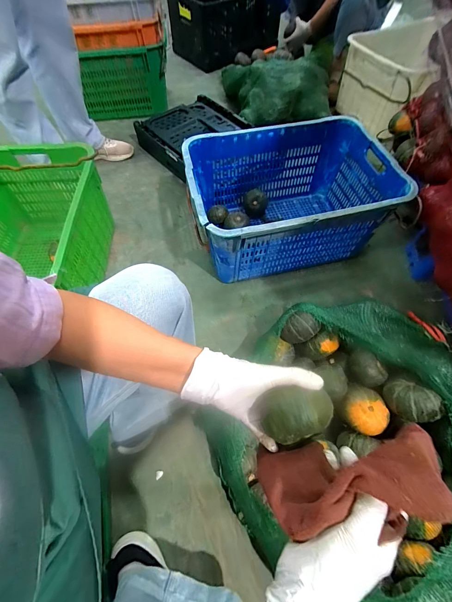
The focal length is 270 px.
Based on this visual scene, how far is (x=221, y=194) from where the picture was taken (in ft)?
3.35

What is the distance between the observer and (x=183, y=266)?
97.0cm

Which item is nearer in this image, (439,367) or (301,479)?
(301,479)

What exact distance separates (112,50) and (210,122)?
46.5 centimetres

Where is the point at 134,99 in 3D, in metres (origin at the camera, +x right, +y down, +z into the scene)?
(-0.438, -0.964, 1.306)

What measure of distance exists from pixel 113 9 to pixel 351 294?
133.4cm

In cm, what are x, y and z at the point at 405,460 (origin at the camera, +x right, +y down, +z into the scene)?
(15.3, 13.6, 23.3)

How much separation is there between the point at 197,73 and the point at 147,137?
742 mm

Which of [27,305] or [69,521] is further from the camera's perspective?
[69,521]

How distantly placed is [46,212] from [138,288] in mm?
897

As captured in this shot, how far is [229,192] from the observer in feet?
3.37

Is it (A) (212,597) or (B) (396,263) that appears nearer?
(A) (212,597)

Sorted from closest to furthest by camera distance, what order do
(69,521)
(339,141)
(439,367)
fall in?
(69,521) → (439,367) → (339,141)

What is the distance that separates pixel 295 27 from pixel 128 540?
2029mm

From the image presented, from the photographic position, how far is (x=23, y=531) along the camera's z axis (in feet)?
0.69

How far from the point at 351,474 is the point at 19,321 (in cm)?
32.9

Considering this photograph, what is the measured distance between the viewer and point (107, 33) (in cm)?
106.7

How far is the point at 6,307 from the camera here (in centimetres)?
23.5

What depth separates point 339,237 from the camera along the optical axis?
82.3cm

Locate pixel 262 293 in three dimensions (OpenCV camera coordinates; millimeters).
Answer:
(122, -24, 906)

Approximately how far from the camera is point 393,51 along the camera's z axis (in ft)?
4.00

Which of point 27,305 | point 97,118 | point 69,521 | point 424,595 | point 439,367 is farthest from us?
point 97,118

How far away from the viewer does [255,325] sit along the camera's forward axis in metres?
0.88
